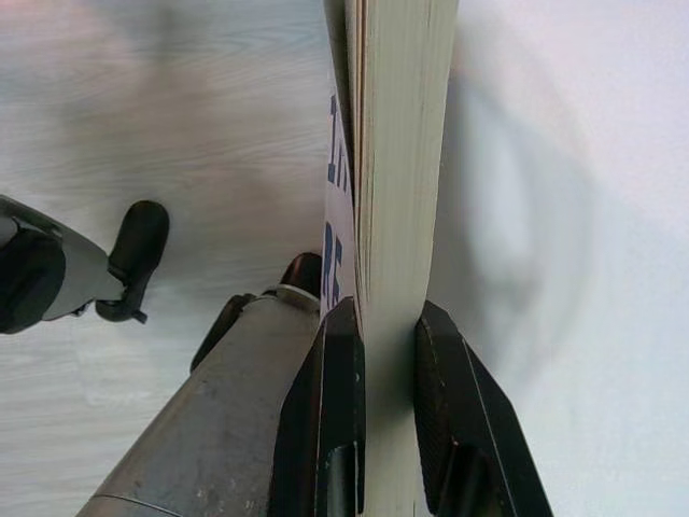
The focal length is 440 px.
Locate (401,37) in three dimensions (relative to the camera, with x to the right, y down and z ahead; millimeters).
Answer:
(10, -38, 77)

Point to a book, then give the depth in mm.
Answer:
[394,162], 82 mm

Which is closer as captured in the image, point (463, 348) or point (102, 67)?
point (463, 348)

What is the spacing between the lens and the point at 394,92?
7.9 cm

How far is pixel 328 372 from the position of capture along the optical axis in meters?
0.076

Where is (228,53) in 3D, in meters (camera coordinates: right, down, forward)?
(-0.159, -0.280, 0.610)

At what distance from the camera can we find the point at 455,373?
75 millimetres

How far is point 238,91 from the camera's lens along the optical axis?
0.610 meters

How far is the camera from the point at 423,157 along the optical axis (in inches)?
3.28

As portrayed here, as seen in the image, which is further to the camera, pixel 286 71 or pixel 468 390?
pixel 286 71

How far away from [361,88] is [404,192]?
0.021 meters

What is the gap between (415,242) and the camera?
85 mm

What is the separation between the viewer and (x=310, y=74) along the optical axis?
0.601 meters

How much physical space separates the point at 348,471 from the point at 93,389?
0.725 meters

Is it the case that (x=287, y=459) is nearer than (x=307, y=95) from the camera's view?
Yes

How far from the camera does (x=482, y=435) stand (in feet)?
0.218

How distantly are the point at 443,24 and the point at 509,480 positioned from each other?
75 mm

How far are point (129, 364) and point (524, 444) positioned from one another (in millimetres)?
697
